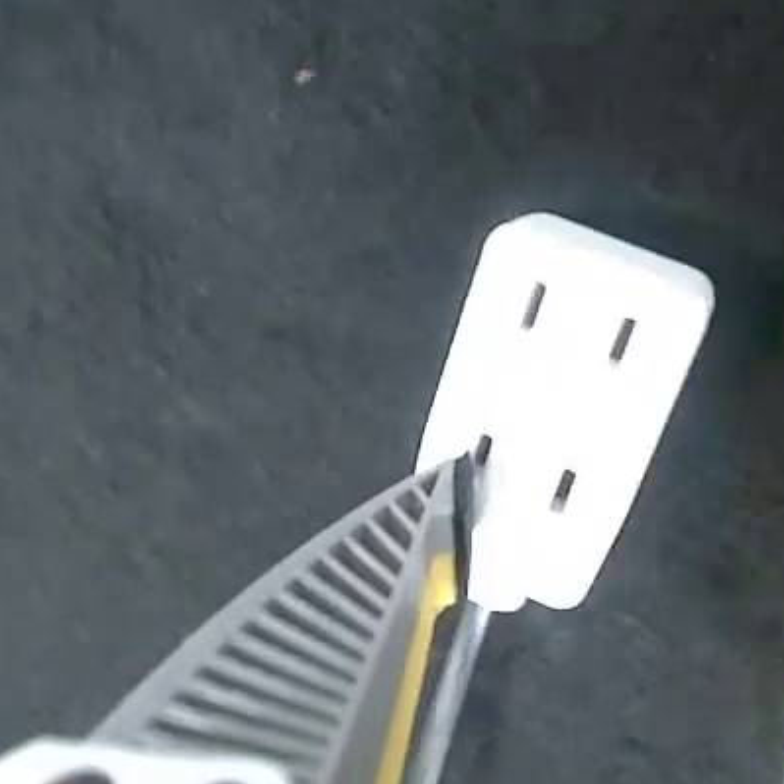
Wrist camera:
Q1. how big is the white outlet socket block at x=570, y=390 lengthwise
A1. about 2.2 inches

Q2. For this image, determine the depth of the white outlet socket block at x=570, y=390.
A2. about 4.6 inches

Q3. Not the length, the width: how wide is the white outlet socket block at x=570, y=390?
A3. about 1.2 inches

